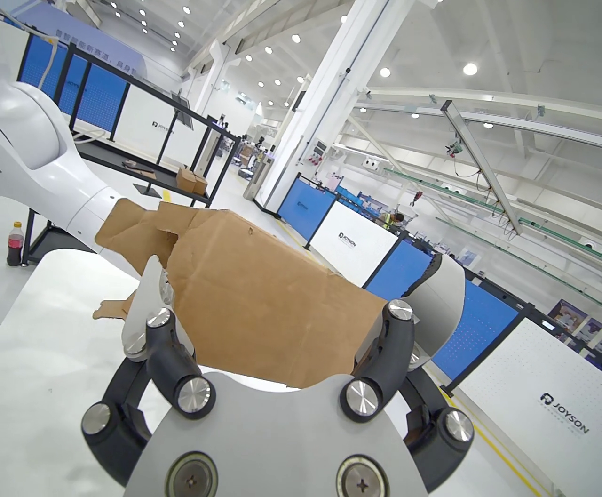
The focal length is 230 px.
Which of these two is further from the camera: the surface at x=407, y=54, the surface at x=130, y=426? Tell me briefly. The surface at x=407, y=54 is further away.
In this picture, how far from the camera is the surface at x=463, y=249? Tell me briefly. Close to 14.4ft.
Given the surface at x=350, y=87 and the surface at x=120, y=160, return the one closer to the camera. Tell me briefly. It looks like the surface at x=120, y=160 is nearer.
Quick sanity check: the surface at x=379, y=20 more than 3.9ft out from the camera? yes
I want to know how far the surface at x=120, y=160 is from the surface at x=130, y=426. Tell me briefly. 4.8ft
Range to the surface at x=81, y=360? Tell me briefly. It's 1.1ft away.
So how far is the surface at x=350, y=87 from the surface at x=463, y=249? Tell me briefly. ~12.1ft
